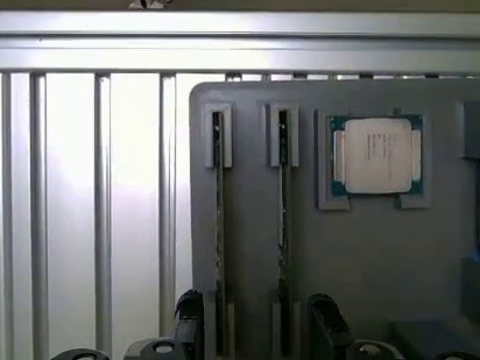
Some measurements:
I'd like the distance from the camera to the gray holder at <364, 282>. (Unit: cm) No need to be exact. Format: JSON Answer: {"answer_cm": 28}
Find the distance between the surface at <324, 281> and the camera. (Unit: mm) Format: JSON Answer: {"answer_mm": 274}
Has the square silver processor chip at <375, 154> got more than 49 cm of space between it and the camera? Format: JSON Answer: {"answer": false}
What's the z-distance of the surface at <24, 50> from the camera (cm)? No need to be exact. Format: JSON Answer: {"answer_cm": 27}
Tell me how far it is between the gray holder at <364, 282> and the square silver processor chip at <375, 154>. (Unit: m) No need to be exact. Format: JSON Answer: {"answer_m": 0.08}
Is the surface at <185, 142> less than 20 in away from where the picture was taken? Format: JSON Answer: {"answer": true}
